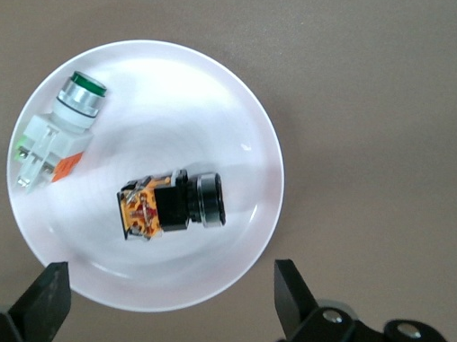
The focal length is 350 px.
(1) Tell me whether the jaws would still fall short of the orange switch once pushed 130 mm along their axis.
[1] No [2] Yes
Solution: [1]
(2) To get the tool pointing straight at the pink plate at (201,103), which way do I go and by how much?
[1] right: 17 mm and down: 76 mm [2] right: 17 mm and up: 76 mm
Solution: [2]
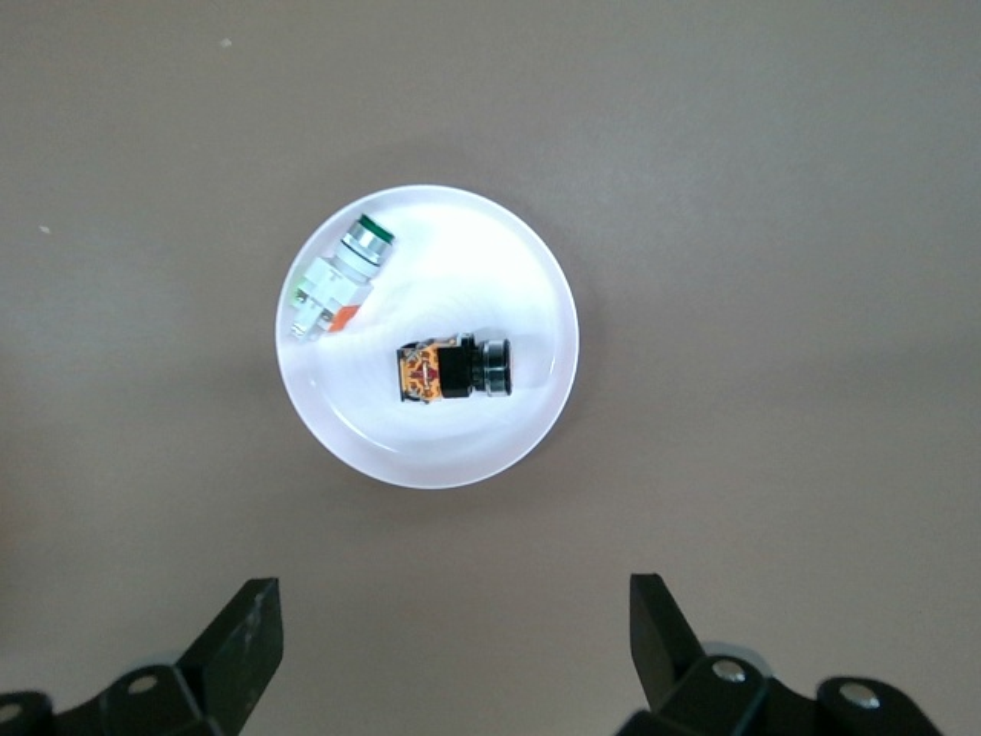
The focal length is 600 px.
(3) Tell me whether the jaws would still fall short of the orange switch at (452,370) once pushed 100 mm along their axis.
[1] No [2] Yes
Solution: [2]
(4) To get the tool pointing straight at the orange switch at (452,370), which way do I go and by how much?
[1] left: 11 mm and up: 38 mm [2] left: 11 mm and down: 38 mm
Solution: [1]
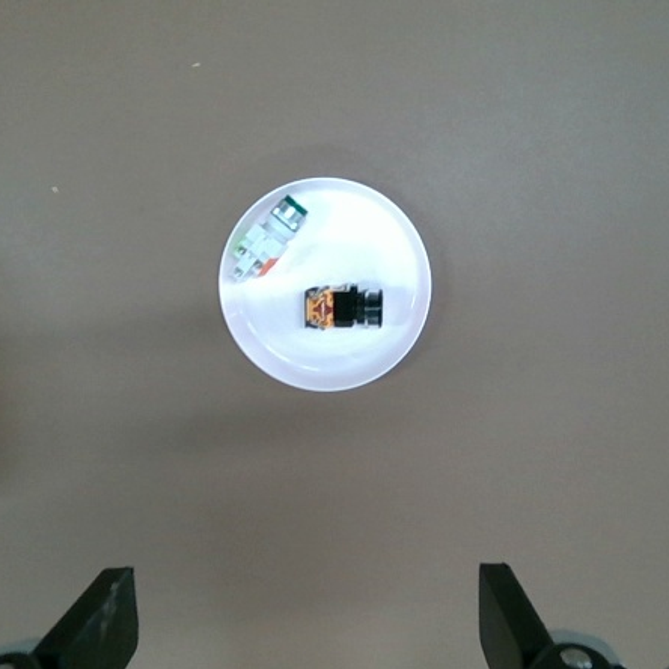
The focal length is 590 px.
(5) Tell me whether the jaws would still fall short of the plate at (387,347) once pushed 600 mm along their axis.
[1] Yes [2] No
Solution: [2]
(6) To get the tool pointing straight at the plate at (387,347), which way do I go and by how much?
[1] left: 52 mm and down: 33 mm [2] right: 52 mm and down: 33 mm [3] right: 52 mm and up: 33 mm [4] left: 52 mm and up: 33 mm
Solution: [3]
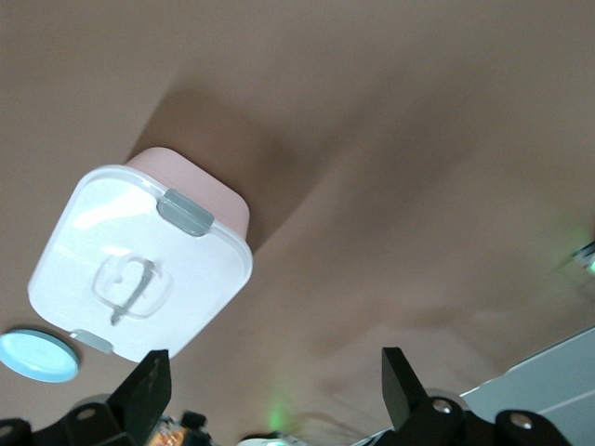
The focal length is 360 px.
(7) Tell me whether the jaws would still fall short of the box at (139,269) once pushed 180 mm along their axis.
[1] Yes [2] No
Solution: [1]
